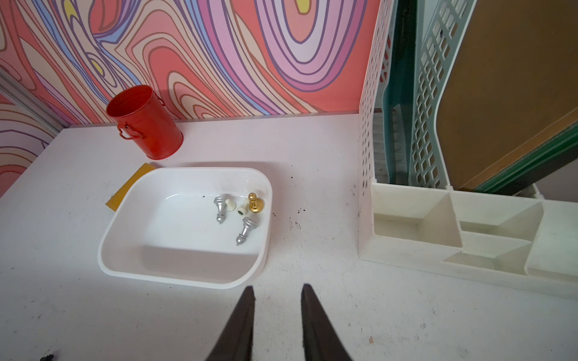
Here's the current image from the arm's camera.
the red cup horizontal side vs hand: left
fingertip advance needed to reach the red cup (mm): 333
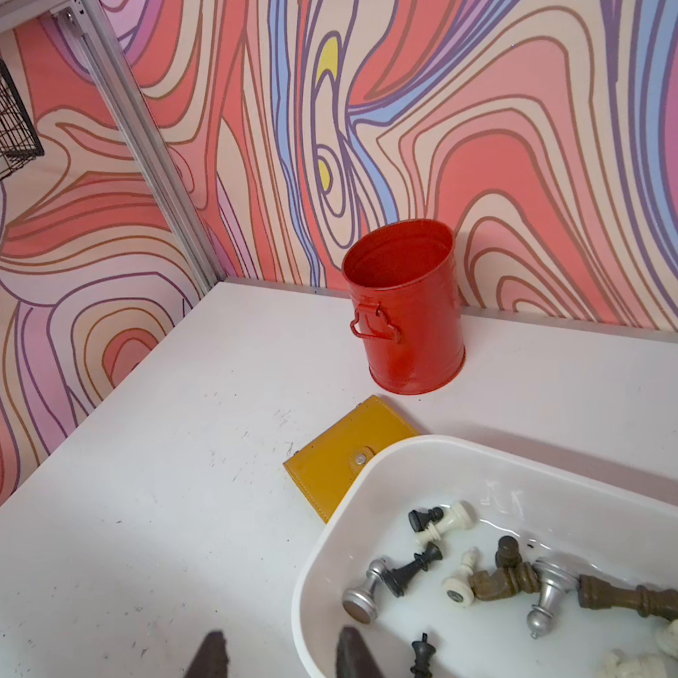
the small white pawn @ 459,590 horizontal side vs hand: right
fingertip advance needed to reach the small white pawn @ 459,590 (mm): 146
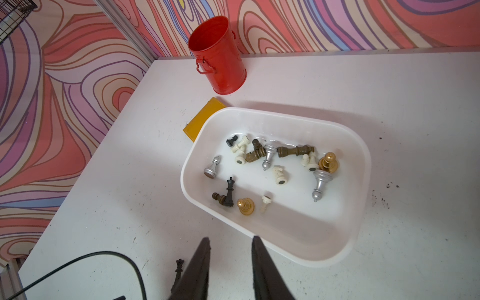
the red cup horizontal side vs hand: left
fingertip advance needed to reach the red cup (mm): 307
